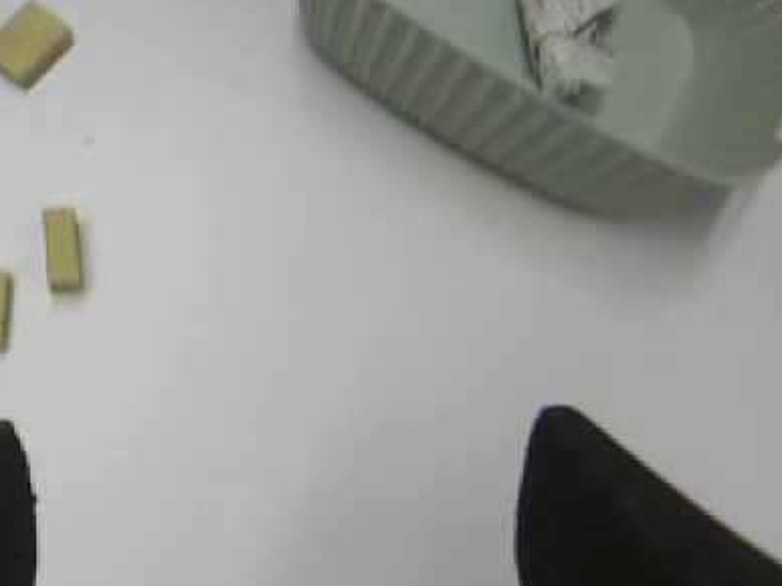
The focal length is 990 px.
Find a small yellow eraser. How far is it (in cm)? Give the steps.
Position in the image: (31, 43)
Edges: (2, 72), (58, 16)
Apparent size = √((58 - 2)² + (72 - 16)²) = 79 px
Real size ≈ 3.2 cm
Distance from the camera = focal length × real size / apparent size = 990 × 3.2 / 79 = 40.1 cm
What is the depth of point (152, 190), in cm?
40.6
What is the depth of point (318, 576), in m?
0.384
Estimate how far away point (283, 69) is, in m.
0.427
